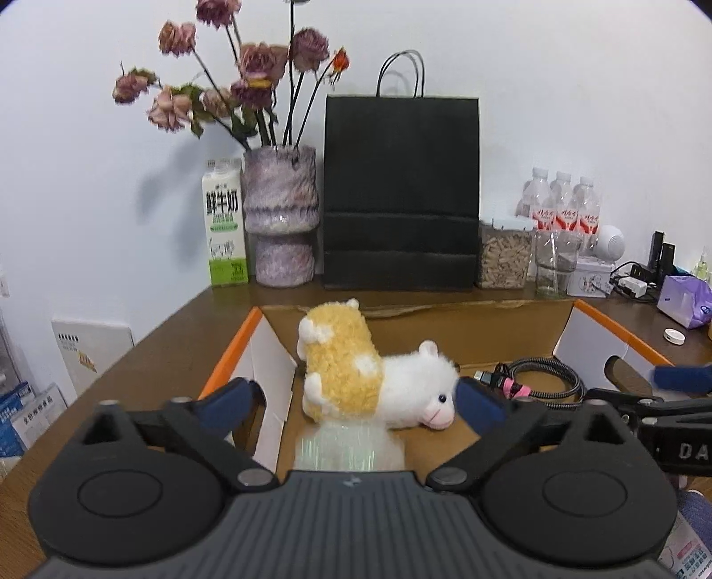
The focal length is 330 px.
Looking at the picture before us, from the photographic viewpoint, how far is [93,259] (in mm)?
707

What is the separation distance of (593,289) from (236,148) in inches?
29.82

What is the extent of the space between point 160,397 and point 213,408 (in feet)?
0.724

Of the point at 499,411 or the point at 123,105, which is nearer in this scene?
the point at 499,411

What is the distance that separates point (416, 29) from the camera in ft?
1.609

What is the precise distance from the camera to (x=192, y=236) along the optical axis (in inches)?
26.41

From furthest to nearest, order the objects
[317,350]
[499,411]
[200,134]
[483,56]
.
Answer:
[483,56]
[200,134]
[317,350]
[499,411]

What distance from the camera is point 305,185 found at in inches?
20.73

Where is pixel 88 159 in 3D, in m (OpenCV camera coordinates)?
(-0.700, -0.367, 0.611)

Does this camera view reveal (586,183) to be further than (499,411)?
Yes

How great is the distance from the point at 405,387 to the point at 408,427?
3.8cm

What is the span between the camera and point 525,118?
53.7 centimetres

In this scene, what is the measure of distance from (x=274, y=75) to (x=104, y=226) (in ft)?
2.048

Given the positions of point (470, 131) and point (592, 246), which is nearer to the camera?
point (470, 131)

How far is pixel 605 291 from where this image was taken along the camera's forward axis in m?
0.505

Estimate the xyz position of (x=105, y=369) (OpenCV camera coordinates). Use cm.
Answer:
(-78.5, 22.5, 81.9)

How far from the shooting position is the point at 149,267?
70.3cm

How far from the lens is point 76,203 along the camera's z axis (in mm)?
654

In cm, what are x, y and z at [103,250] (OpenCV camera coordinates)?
(-66.4, -12.8, 69.6)

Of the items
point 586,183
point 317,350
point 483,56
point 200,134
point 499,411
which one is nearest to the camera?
point 499,411

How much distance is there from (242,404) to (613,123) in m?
0.870

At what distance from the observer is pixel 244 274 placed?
1.952ft

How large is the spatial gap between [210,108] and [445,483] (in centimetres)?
63.5
